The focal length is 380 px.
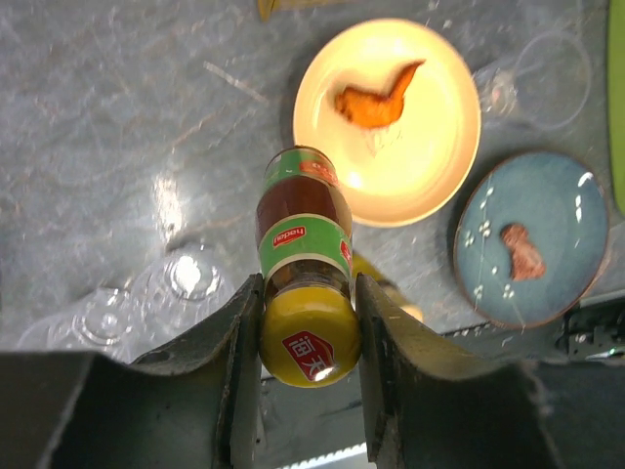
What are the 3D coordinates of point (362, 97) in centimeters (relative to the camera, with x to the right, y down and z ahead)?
(4.3, -13.3, 36.9)

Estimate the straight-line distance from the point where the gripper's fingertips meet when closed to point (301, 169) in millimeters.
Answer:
82

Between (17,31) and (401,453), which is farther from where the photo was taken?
(17,31)

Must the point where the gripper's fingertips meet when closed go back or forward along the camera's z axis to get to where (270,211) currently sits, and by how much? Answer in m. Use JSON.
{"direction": "forward", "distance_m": 0.028}

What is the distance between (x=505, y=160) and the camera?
1.373 feet

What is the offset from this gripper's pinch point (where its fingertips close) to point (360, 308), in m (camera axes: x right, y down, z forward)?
(0.017, 0.005, -0.020)

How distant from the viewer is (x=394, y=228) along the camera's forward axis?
1.411 ft

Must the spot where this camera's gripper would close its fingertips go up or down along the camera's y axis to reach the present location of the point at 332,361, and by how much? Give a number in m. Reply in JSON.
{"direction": "down", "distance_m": 0.019}

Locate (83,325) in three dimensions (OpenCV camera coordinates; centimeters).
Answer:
(-23.3, 9.0, 37.6)

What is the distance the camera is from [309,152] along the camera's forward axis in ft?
0.780

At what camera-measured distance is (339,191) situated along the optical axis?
0.650 ft

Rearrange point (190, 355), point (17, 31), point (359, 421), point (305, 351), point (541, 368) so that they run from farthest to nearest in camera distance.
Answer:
point (359, 421) → point (17, 31) → point (305, 351) → point (190, 355) → point (541, 368)

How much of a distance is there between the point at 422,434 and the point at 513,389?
0.029m

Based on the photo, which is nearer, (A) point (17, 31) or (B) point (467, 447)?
(B) point (467, 447)

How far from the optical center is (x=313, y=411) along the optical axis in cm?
44.7

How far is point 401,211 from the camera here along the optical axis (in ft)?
1.346

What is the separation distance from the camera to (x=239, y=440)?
0.091 m

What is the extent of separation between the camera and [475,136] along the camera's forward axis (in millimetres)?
404

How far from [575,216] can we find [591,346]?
18.6 cm

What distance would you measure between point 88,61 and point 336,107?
0.750 ft

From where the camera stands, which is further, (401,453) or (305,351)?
(305,351)

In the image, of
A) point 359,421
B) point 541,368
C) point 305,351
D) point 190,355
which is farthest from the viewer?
point 359,421

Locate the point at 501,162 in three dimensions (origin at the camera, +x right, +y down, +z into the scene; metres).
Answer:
(0.201, -0.080, 0.418)

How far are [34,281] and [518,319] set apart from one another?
527 millimetres

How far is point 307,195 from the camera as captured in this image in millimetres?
180

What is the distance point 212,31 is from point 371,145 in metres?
0.188

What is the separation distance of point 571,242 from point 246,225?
0.400m
